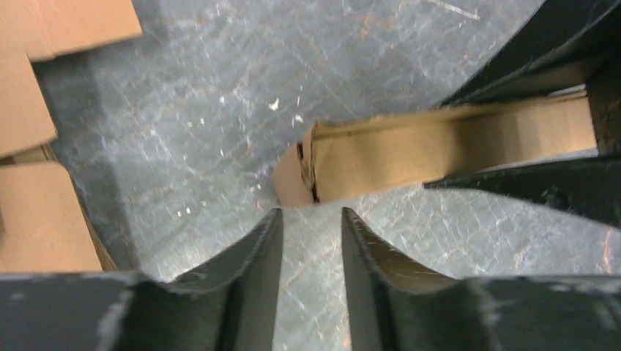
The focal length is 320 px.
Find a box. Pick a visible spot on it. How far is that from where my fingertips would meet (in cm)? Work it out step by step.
Where the fingertips would meet: at (311, 216), depth ~ 14.9 cm
Box: at (359, 157), depth ~ 15.1 cm
Ahead = object depth - fingertip depth = 15.1 - 14.9 = 0.2 cm
Right of the fingertips ~ 2.3 cm
Down from the fingertips ~ -2.8 cm
Straight-line distance = sqrt(ahead**2 + right**2 + down**2) = sqrt(0.2**2 + 2.3**2 + (-2.8)**2) = 3.6 cm
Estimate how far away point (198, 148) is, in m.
0.269
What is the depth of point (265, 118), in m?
0.285
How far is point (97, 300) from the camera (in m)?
0.032
